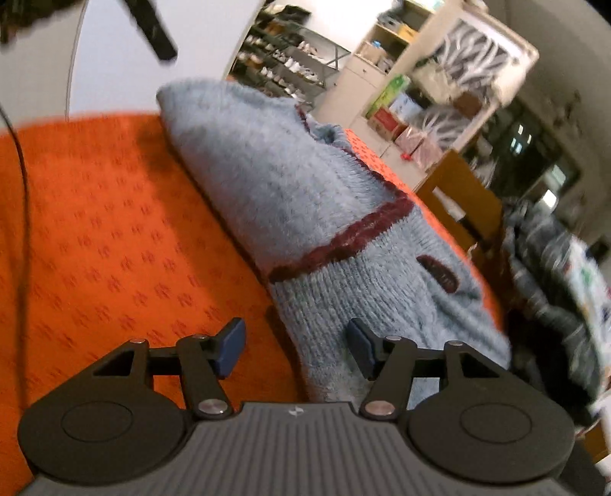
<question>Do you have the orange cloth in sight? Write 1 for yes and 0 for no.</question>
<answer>1</answer>
